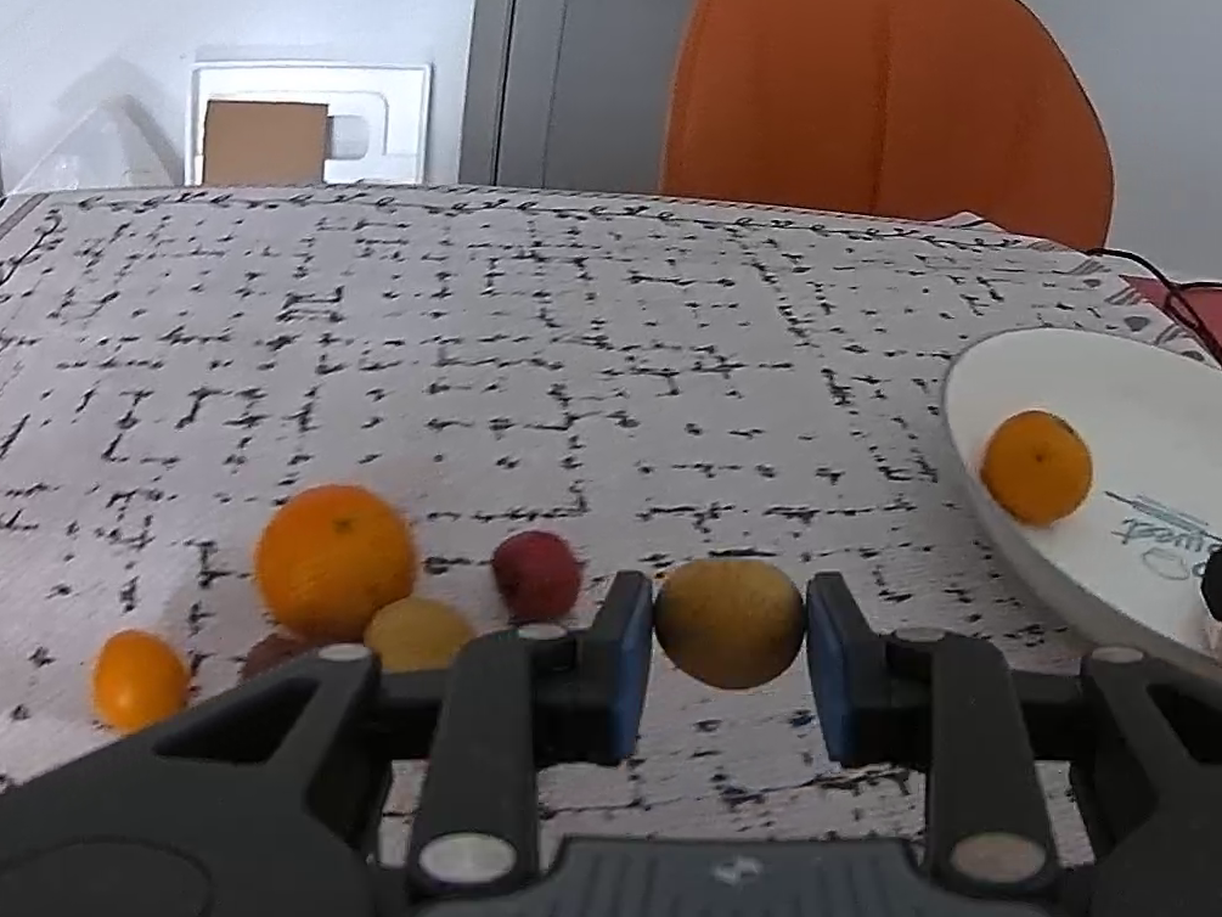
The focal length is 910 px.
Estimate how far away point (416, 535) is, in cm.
24.4
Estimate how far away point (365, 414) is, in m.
0.288
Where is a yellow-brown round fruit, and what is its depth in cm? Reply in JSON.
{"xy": [728, 623], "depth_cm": 13.2}
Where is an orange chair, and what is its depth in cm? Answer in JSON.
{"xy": [884, 91], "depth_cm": 82.4}
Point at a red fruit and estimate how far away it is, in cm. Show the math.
Location: (538, 574)
Opposite edges: (497, 588), (583, 566)
Apparent span = sqrt((583 - 497)^2 + (588 - 566)^2) = 89 px
Real span: about 2.4 cm
Distance from the camera = focal length * real span / apparent span = 910 * 2.4 / 89 = 24.5 cm
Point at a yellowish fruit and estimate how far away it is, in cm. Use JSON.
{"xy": [416, 629], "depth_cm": 19.6}
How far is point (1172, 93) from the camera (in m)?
1.108
